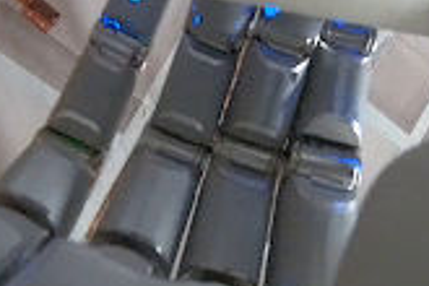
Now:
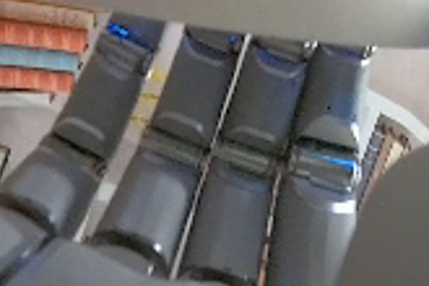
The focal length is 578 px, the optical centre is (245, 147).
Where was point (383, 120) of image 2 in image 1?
out of view
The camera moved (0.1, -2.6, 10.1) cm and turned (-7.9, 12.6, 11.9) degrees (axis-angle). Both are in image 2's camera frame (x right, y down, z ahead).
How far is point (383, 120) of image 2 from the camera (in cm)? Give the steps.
In image 1: out of view, so can't triangulate
Depth ≈ 72.7 cm
